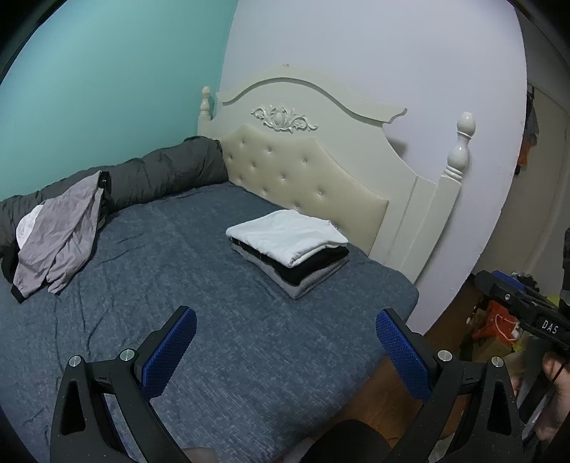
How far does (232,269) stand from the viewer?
2.163 feet

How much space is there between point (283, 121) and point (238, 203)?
1.395ft

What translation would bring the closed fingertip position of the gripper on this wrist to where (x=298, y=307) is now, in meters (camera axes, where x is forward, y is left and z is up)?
(0.416, -0.035, -0.137)

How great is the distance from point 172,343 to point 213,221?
824mm

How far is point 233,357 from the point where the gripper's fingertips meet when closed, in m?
0.370

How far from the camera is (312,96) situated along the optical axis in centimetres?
69.4

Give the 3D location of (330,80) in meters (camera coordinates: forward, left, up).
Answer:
(0.617, -0.165, 0.573)

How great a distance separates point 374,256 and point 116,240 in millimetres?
1004

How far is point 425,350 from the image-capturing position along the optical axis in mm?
73

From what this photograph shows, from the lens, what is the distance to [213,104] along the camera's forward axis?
4.027 feet

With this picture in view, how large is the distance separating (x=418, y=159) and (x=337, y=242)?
40.7 centimetres

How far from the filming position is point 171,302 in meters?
0.520

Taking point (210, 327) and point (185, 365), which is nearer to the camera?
point (185, 365)

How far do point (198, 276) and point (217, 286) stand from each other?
7.6 cm

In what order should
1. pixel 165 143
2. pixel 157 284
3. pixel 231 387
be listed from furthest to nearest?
pixel 165 143, pixel 157 284, pixel 231 387

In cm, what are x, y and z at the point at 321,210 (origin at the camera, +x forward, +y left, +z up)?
(85.1, -14.4, 12.1)

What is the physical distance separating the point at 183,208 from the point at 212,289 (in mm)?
512

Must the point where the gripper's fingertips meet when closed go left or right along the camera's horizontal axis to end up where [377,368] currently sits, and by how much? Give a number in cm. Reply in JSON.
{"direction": "right", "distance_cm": 22.9}

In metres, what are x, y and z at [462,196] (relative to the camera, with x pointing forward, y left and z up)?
(0.520, -0.568, 0.141)

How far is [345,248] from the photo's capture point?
0.668 metres

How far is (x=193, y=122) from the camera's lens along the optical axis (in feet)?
3.954

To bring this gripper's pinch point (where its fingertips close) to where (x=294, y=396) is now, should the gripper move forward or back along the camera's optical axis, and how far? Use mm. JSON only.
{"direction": "forward", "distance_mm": 219}

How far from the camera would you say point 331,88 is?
0.629 metres

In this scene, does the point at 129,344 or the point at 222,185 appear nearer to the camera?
the point at 129,344

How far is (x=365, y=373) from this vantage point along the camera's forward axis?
40.7 centimetres

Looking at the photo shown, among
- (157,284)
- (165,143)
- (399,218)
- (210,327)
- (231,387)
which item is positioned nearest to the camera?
(231,387)

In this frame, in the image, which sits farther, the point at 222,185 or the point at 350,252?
the point at 222,185
